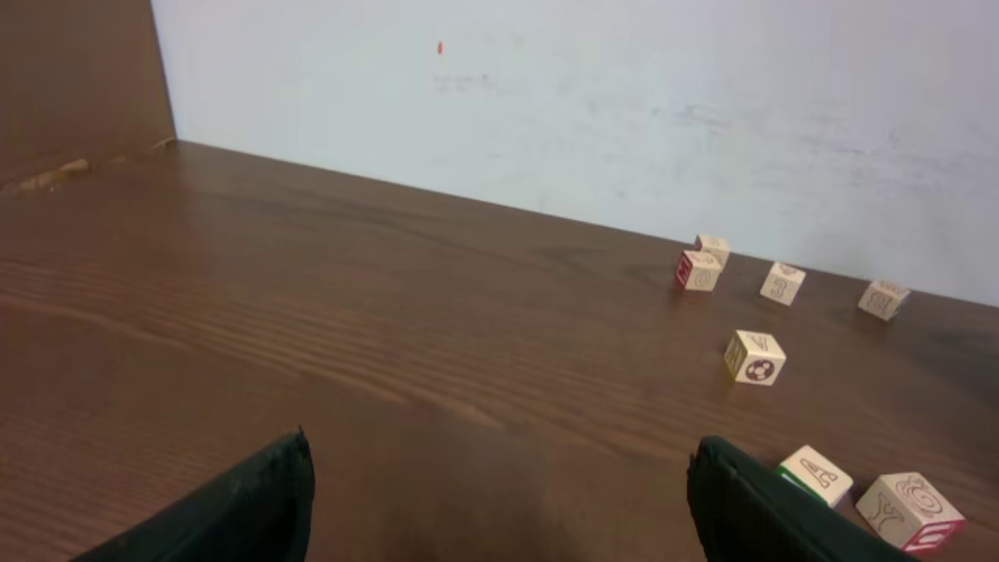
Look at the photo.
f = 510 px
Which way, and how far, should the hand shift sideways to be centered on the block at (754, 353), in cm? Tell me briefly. About 18.9 cm to the right, I think.
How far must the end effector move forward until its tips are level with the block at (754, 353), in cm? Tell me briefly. 24.6 cm forward.
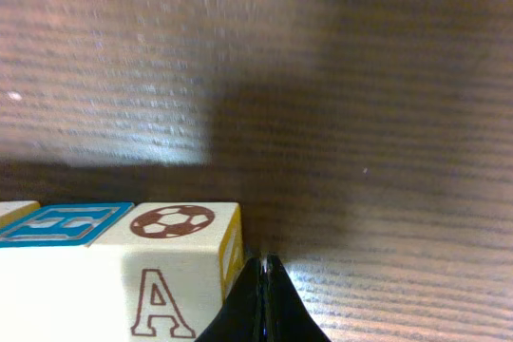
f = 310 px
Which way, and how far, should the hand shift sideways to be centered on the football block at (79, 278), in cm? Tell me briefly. About 4.0 cm to the left, I think.
